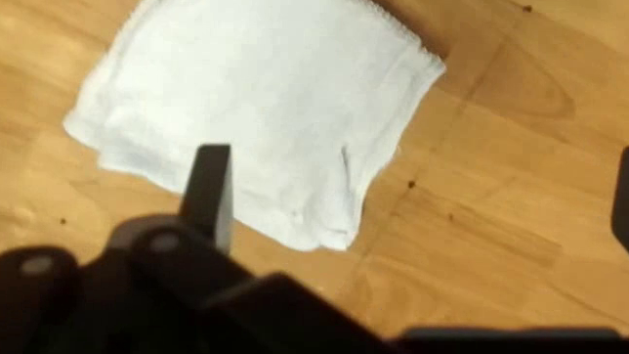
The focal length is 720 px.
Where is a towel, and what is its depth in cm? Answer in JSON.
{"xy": [260, 61], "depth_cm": 47.1}
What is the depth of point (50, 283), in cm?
10.2
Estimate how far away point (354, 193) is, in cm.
50.7
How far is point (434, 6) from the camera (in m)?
0.466
